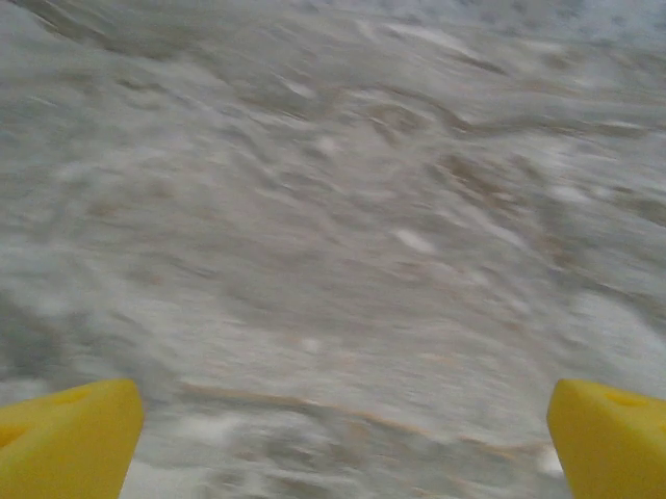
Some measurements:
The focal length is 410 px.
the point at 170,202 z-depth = 314 millimetres
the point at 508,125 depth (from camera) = 386 millimetres
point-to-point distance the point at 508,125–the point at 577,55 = 147 millimetres
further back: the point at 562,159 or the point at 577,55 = the point at 577,55
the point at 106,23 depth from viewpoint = 386 millimetres
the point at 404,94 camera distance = 388 millimetres
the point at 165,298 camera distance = 283 millimetres
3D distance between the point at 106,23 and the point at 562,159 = 450 millimetres
